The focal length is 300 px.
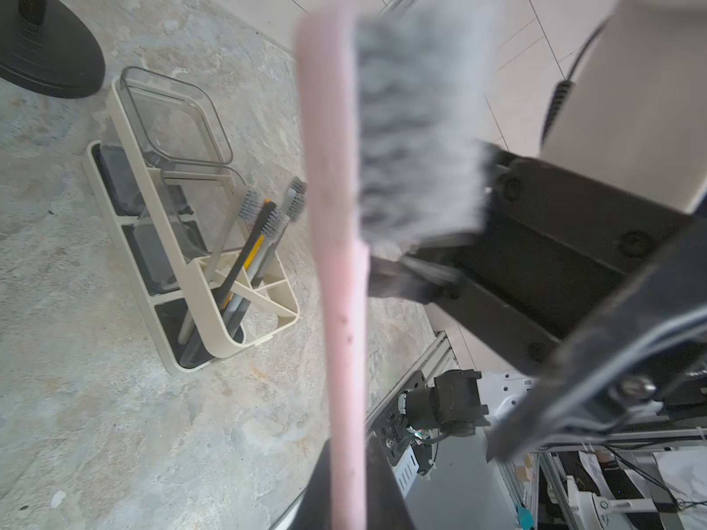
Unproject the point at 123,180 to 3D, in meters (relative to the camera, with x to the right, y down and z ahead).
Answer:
(-0.220, -0.076, 0.287)

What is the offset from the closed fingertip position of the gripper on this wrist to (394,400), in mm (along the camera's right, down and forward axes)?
(71, 166, 409)

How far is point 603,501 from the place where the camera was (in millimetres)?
931

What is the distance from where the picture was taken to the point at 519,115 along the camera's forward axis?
64.5 cm

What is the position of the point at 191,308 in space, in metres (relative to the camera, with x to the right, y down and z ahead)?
(-0.125, 0.032, 0.228)

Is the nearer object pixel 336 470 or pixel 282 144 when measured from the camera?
pixel 336 470

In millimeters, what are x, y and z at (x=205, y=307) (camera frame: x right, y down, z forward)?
(-112, 31, 222)

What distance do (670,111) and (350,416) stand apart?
0.131 m

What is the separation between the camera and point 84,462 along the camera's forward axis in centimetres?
21.0

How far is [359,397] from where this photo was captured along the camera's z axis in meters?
0.061

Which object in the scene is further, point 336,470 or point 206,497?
point 206,497

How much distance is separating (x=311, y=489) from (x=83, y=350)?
0.864 feet

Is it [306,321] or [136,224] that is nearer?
[136,224]

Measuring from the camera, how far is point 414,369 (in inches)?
23.52

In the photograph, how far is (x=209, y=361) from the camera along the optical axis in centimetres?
29.0

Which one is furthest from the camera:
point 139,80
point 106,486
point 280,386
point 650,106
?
point 280,386

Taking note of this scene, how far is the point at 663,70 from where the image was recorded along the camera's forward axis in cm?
9.7

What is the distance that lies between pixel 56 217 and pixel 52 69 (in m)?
0.139

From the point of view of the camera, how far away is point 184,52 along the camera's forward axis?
17.10 inches

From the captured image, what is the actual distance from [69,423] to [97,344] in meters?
0.057

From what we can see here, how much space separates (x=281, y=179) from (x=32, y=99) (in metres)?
0.280

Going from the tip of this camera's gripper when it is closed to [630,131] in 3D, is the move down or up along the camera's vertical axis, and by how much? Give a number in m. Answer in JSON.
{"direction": "up", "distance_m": 0.098}

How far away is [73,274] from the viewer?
24.7cm

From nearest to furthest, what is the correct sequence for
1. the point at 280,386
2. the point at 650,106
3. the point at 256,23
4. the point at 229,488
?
the point at 650,106 → the point at 229,488 → the point at 280,386 → the point at 256,23

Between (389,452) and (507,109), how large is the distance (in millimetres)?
680

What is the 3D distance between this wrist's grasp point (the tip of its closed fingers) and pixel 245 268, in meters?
0.184

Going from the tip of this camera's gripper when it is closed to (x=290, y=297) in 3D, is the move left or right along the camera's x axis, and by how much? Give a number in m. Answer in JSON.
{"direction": "left", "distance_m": 0.059}
